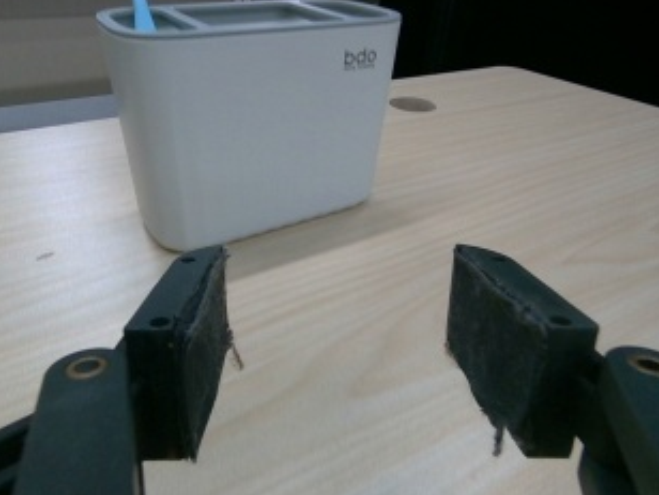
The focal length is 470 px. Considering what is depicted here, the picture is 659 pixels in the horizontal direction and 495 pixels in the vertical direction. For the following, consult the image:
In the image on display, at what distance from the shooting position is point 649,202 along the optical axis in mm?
345

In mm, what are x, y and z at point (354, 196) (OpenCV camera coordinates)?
(15, -32, 292)

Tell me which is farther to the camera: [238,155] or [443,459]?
[238,155]

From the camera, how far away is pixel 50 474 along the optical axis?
47mm

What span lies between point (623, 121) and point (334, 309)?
0.445 metres

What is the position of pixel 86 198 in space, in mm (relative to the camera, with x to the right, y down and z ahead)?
(-156, -32, 289)

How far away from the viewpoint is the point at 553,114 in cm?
50.4

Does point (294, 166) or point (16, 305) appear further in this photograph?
point (294, 166)

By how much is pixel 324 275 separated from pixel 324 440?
3.73 inches

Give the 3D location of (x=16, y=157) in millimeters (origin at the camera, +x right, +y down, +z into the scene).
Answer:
(-235, -67, 332)

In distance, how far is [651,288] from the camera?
258 mm

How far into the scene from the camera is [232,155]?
0.226 metres

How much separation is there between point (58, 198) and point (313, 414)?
0.731 feet

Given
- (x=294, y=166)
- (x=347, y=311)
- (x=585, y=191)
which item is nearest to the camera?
(x=347, y=311)

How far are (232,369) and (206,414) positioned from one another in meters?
0.107

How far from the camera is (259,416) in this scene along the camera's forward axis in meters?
0.170

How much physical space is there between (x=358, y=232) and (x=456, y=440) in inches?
5.44

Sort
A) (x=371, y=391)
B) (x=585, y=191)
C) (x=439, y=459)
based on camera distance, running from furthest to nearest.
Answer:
(x=585, y=191), (x=371, y=391), (x=439, y=459)

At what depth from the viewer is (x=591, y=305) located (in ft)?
0.790

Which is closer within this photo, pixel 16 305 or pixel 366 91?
pixel 16 305

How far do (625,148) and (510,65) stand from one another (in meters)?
1.038

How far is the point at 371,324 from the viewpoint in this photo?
0.216 m

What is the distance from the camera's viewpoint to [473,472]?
0.160m
